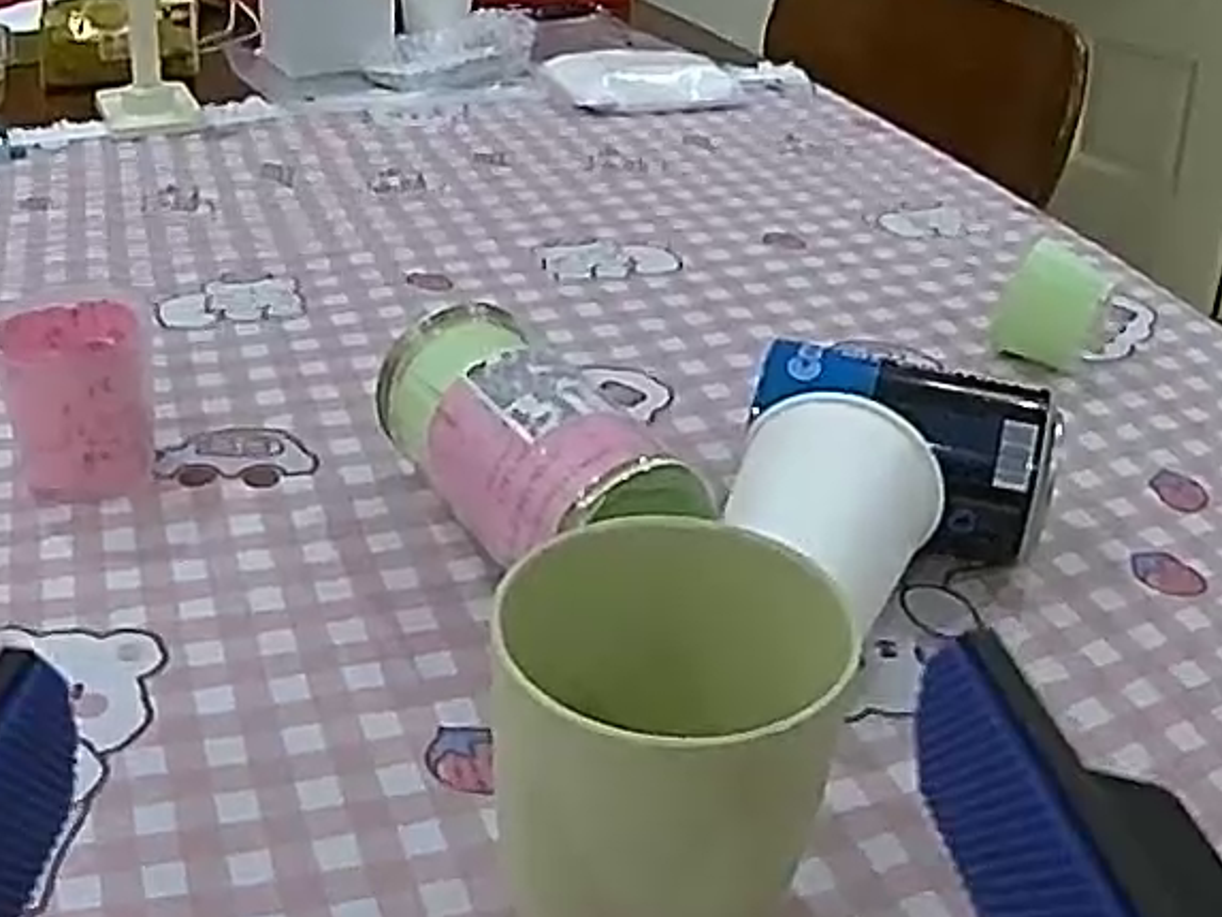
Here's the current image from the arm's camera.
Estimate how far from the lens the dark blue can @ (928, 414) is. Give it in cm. 44.6 cm
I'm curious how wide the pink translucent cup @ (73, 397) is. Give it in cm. 5.6 cm
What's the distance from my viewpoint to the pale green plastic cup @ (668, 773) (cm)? 24.2 cm
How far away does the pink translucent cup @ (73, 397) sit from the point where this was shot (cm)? 47.0 cm
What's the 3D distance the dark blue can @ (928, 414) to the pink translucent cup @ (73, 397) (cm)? 30.9 cm
